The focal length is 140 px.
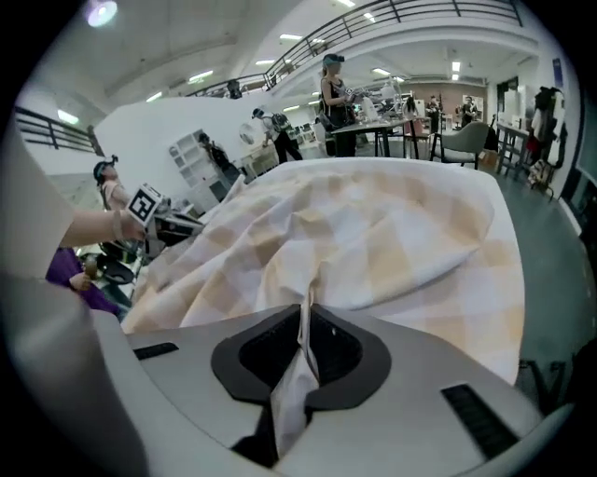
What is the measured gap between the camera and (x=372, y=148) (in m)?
2.872

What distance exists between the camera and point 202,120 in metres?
2.421

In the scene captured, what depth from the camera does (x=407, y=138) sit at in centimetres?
174.4

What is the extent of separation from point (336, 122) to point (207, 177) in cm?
323.6

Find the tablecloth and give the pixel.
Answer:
(300, 360)

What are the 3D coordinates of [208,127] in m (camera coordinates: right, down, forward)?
(-2.397, -2.710, 2.568)

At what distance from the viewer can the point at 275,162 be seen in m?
3.826

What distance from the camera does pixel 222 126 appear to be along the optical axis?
2.795 metres

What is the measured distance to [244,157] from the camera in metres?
3.301

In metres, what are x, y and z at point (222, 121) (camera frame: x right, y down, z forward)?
(-2.150, -2.990, 2.756)

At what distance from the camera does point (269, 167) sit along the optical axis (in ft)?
12.332

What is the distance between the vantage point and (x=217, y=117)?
2647 mm
